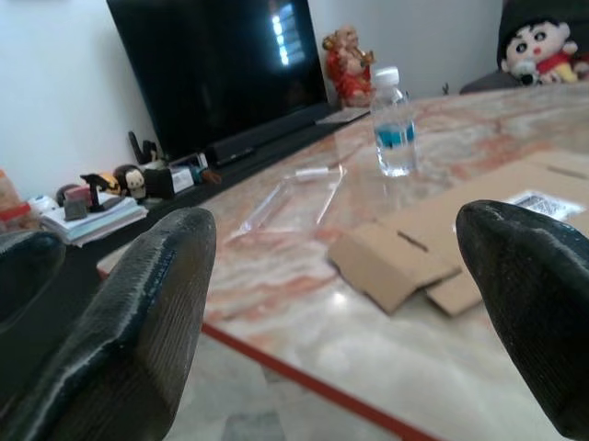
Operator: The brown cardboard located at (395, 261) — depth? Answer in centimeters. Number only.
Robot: 29.2
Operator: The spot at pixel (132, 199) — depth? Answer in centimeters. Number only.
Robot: 111.3
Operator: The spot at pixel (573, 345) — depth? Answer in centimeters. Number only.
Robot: 6.1
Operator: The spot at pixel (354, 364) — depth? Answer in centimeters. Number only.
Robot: 22.9
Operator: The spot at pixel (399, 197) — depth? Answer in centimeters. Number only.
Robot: 43.2
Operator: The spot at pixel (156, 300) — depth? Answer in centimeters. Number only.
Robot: 6.1
